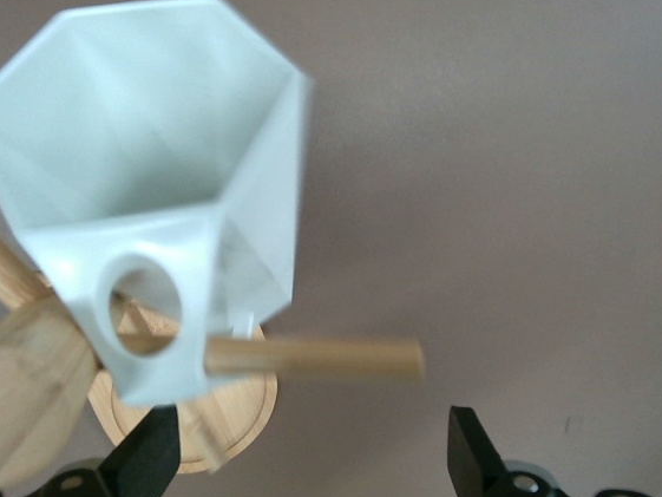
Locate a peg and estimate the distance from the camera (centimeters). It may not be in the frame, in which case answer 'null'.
(316, 355), 11.4 centimeters
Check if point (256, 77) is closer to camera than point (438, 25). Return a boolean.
True
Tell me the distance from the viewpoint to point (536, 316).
48.5 centimeters.
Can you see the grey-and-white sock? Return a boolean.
False
